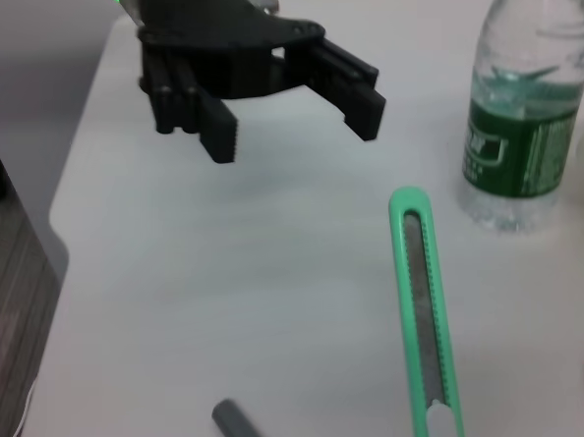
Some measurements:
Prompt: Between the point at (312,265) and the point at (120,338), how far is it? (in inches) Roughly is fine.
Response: 5

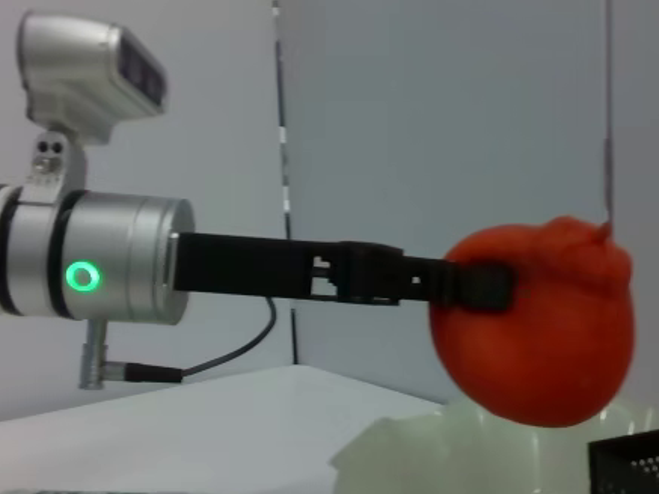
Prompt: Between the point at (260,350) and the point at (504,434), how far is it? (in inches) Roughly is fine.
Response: 17

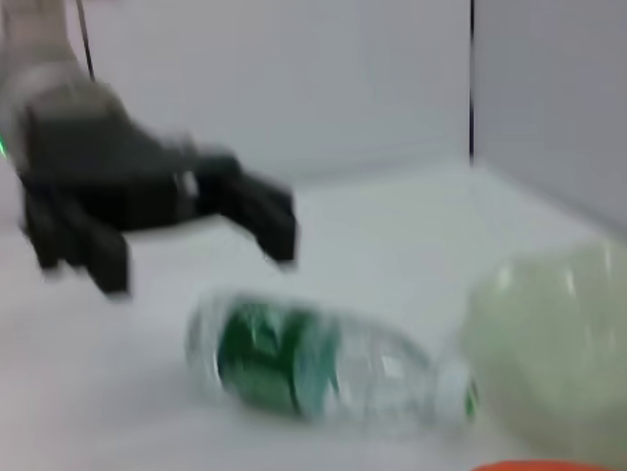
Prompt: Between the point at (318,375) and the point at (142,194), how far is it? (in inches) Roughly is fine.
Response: 6

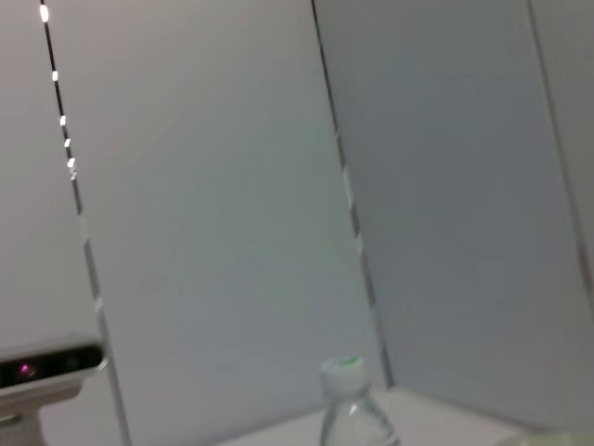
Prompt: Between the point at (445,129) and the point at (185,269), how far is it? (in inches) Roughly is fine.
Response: 16

